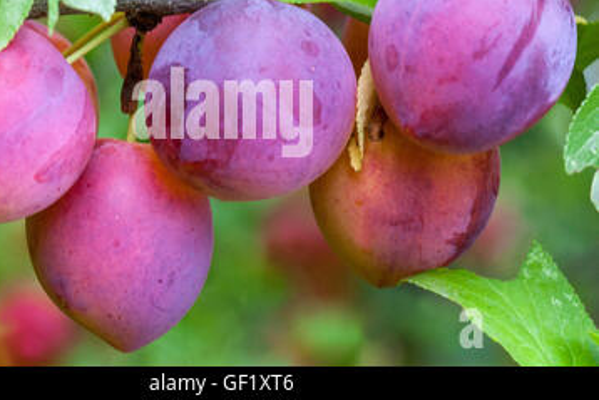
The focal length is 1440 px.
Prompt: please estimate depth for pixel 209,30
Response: I'd estimate 10.9 inches.

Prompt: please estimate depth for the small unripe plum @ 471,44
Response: I'd estimate 10.4 inches.

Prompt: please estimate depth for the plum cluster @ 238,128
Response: I'd estimate 10.6 inches.

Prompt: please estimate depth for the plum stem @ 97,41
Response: I'd estimate 11.8 inches.

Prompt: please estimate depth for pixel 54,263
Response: I'd estimate 11.5 inches.

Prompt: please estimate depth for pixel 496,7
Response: I'd estimate 10.4 inches.

